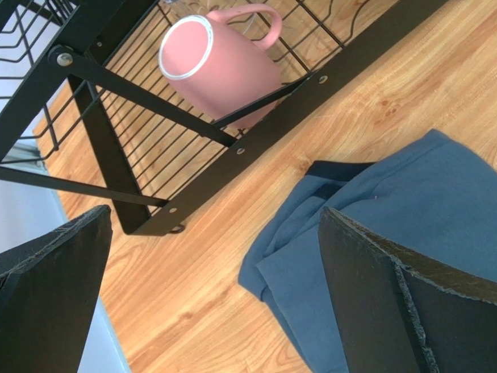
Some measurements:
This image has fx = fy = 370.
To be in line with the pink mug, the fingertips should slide 0.2 cm to the right.
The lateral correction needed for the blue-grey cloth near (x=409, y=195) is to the right.
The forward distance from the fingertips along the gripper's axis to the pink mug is 17.7 cm.
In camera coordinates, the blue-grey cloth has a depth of 27.4 cm.
